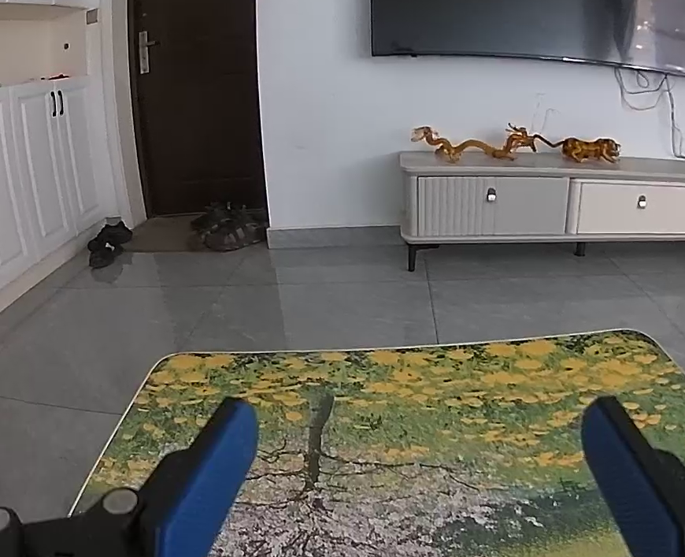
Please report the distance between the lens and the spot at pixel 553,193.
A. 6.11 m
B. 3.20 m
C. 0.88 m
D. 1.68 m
D
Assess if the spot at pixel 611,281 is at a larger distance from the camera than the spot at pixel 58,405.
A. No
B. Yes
B
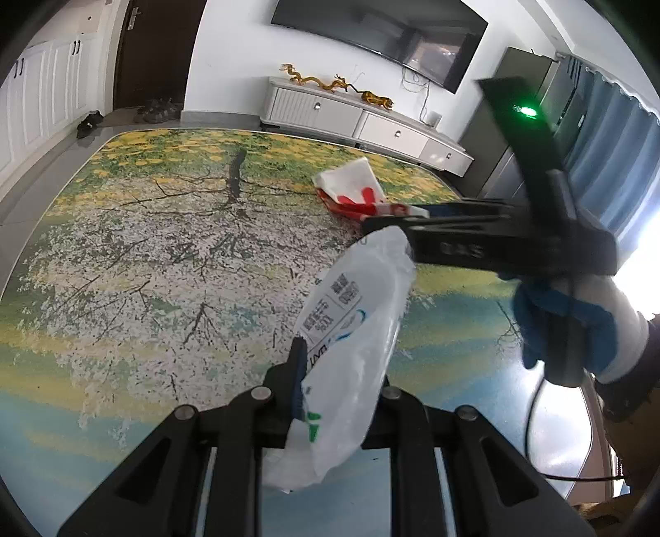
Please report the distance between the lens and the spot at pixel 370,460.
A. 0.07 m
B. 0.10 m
B
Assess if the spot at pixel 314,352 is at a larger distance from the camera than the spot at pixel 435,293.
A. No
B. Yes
A
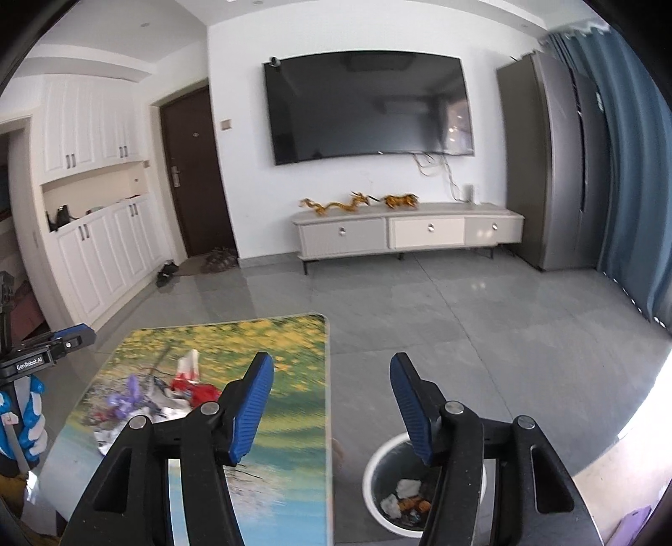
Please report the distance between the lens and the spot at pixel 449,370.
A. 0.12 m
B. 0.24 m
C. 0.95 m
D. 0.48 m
C
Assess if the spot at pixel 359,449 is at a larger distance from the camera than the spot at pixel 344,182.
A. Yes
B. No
B
